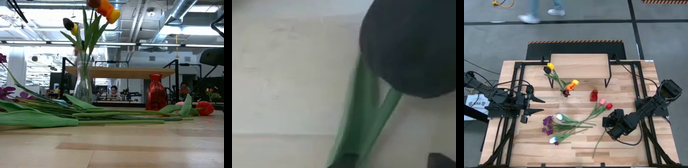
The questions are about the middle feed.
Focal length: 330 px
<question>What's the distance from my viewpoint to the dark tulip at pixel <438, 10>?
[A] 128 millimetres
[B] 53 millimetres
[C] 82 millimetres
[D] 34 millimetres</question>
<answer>C</answer>
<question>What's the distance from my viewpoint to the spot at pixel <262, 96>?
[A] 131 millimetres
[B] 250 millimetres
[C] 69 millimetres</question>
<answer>A</answer>
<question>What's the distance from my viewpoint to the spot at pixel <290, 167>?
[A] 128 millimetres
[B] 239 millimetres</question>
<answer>A</answer>
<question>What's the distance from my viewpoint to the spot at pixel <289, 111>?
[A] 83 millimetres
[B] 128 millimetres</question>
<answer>B</answer>
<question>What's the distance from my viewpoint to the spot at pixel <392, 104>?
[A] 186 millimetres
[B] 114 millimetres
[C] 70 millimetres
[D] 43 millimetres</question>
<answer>B</answer>
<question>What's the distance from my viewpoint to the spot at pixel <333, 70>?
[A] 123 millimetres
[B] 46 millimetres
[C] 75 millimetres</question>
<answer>A</answer>
